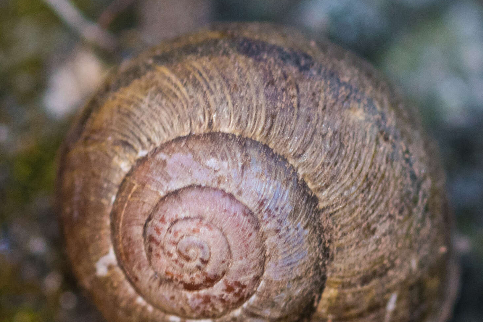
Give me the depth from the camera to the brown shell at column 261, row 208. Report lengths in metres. 0.039 meters
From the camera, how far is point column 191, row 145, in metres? 0.040 meters
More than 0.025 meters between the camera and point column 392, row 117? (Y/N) Y
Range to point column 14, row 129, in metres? 0.057 meters
